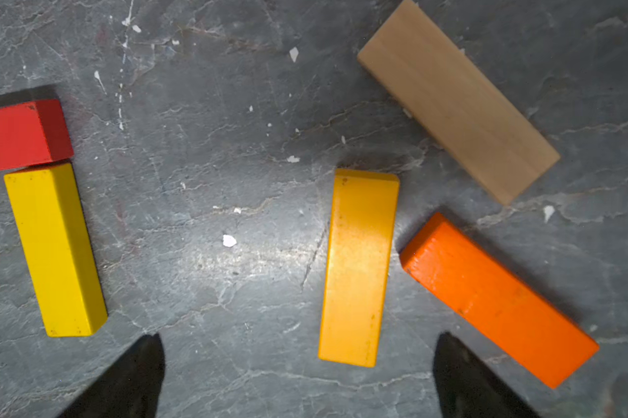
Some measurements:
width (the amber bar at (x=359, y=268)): 29 millimeters
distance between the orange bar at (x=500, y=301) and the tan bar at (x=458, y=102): 88 millimeters
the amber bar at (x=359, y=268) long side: 92 millimeters
